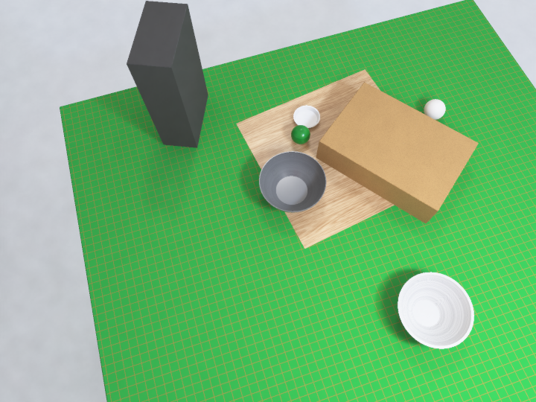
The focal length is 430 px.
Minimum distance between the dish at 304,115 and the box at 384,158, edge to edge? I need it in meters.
0.04
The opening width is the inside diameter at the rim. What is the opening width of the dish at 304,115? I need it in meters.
0.05
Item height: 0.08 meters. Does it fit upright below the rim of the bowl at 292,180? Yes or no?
no
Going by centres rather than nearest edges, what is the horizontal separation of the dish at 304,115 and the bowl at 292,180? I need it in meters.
0.17
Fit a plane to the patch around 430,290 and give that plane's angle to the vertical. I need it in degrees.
40
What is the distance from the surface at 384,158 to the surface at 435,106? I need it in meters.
0.19
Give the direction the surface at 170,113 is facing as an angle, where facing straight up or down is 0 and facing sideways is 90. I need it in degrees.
90
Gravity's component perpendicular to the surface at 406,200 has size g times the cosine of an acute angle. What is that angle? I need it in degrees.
90
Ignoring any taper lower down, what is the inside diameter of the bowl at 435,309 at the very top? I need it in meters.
0.12
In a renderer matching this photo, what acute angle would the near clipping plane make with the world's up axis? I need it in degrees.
67
